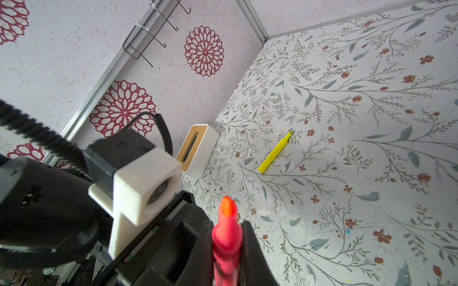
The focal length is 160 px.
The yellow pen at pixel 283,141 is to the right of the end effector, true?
yes
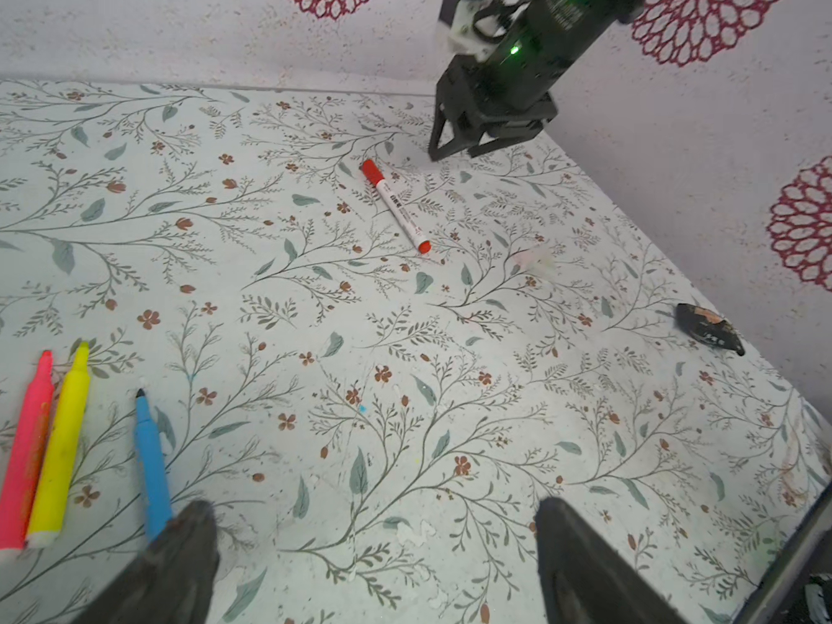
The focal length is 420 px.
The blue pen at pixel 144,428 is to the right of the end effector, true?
no
